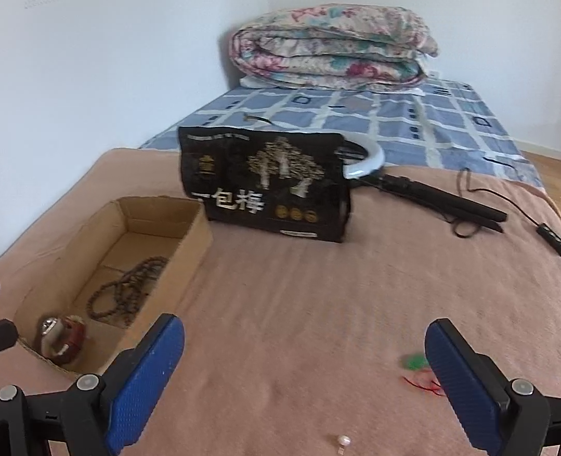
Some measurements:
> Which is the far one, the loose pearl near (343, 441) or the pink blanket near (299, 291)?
pink blanket
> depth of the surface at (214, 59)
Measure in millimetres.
1063
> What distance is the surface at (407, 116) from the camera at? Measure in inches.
32.7
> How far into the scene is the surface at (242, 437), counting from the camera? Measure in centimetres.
22.9
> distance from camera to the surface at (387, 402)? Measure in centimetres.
24.0
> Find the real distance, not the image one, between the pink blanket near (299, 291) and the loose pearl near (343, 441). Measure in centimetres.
17.5
